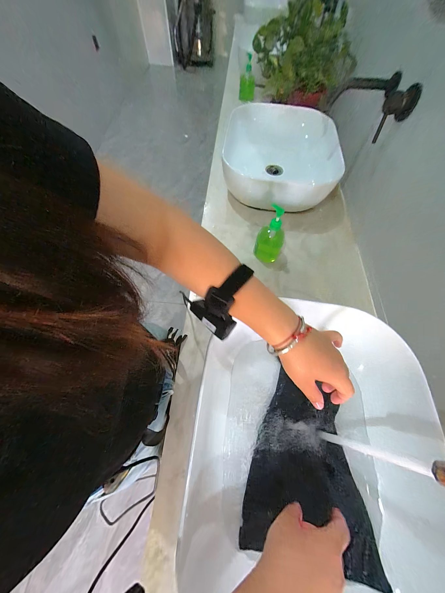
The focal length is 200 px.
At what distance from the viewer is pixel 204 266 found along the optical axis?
0.240 m

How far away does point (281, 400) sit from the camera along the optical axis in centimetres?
41.5

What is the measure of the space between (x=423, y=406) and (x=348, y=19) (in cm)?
144.3

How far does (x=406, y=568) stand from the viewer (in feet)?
0.991

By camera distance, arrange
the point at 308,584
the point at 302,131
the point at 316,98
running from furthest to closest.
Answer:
the point at 316,98 → the point at 302,131 → the point at 308,584

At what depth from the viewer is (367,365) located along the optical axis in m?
0.424

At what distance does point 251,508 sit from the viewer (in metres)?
0.327

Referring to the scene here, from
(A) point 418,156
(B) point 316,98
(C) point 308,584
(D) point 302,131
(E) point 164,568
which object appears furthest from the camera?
(B) point 316,98

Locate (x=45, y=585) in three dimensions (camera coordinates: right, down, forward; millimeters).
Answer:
(-719, 1176, 821)

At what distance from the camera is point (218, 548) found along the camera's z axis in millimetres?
301

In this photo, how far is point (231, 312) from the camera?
0.864 ft

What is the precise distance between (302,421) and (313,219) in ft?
2.065

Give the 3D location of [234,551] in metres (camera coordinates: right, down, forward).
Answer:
(0.018, 0.391, 0.309)

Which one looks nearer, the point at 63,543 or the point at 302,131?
the point at 302,131

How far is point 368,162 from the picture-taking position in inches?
26.73

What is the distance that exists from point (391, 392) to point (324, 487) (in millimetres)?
215

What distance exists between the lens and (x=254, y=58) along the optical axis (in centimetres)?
87.7

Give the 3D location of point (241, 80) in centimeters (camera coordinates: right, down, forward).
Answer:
(10.0, -111.3, 104.0)

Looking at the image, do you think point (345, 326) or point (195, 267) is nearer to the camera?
point (195, 267)

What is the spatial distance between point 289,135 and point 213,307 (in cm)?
86.9

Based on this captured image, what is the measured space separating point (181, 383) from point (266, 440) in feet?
0.701

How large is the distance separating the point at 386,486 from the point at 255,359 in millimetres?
309

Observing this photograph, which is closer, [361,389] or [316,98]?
[361,389]
